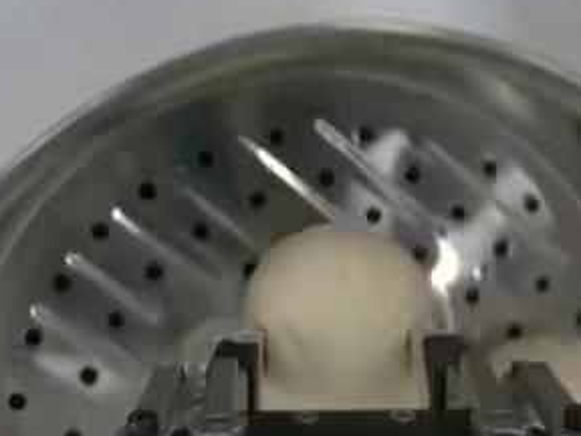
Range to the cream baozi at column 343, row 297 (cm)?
23.4

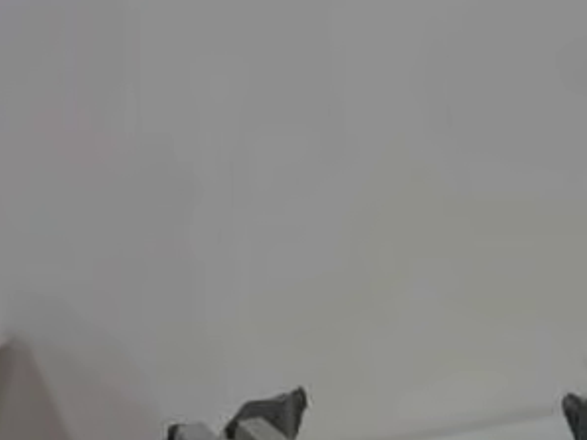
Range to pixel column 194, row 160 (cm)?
68.3

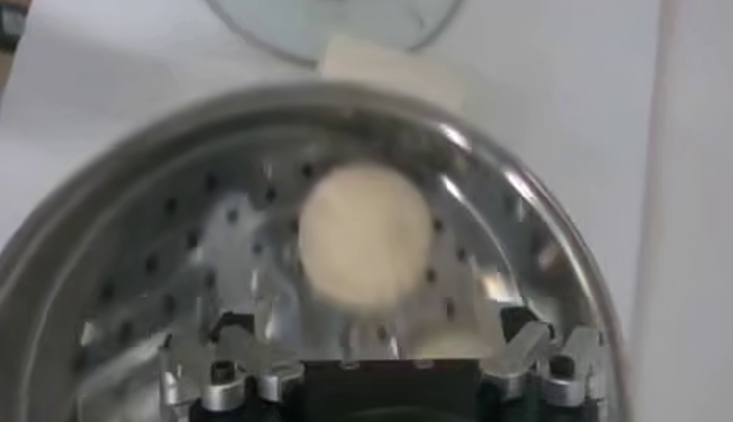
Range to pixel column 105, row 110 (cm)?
41.2

